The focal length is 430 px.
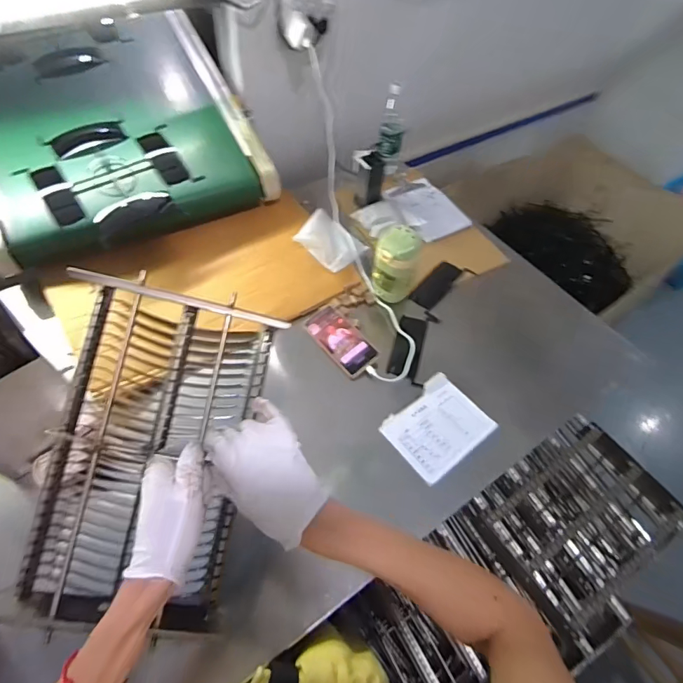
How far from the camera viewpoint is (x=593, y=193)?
1.84m

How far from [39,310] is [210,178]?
45.3cm

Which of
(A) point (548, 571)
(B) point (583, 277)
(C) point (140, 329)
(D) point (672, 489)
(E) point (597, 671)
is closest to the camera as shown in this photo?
(C) point (140, 329)

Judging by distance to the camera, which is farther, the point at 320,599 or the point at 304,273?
the point at 304,273

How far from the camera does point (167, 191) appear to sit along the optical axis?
0.93 metres

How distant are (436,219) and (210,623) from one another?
93.4 centimetres

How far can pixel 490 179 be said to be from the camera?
173.4 centimetres

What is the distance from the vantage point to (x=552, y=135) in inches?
74.68

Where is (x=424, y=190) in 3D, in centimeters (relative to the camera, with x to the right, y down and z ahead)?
(22.1, -40.2, 114.5)

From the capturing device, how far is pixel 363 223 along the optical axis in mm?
1045

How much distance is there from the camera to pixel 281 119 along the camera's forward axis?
1.11 m

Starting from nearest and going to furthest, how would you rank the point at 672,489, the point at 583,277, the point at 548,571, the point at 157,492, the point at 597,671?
the point at 157,492
the point at 548,571
the point at 597,671
the point at 583,277
the point at 672,489

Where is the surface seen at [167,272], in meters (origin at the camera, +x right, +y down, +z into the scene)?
(-0.373, -0.148, 0.921)

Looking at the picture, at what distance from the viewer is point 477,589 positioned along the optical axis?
417 millimetres

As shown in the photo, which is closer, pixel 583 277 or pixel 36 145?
pixel 36 145

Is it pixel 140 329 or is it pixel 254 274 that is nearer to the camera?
pixel 140 329

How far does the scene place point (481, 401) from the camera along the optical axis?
1211mm

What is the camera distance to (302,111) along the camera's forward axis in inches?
43.29

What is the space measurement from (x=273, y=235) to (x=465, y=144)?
3.443 ft

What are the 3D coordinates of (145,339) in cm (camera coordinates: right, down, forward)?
(-22.5, -0.3, 49.4)

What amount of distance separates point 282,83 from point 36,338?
0.82m

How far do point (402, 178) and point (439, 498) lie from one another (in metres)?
0.84

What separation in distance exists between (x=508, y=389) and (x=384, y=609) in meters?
0.62
